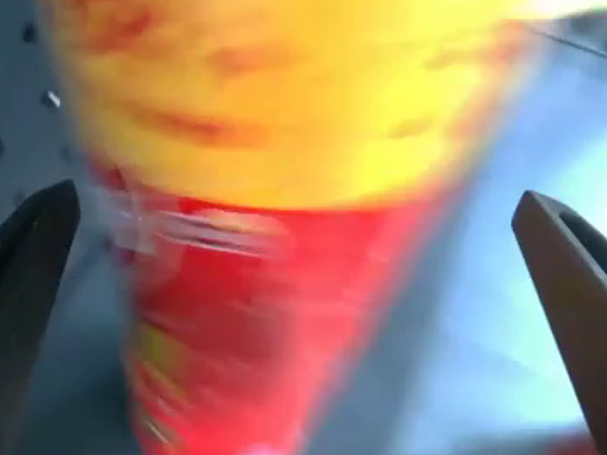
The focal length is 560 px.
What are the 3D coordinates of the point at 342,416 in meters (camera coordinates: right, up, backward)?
(0.015, -0.076, -0.226)

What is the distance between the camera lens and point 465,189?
32.8 cm

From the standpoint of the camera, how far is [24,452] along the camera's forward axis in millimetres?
190

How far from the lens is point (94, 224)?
9.52 inches

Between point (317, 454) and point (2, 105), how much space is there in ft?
0.538

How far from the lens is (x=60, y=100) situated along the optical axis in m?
0.176

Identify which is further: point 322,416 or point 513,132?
point 513,132

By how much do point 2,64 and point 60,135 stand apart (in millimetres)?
42

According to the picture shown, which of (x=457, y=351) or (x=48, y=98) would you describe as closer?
(x=48, y=98)

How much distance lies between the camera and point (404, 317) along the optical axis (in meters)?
0.264

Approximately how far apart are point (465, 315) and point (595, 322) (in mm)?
179

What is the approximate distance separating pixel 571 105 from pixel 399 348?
0.240 m

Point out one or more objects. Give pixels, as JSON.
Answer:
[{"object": "can", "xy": [286, 127]}]

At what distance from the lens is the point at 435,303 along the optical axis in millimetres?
274

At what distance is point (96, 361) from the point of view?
215 millimetres

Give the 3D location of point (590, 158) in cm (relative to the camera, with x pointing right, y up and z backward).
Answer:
(17.7, 4.3, -36.4)

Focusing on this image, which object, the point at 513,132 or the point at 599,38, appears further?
the point at 599,38

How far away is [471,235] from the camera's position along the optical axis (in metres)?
0.307
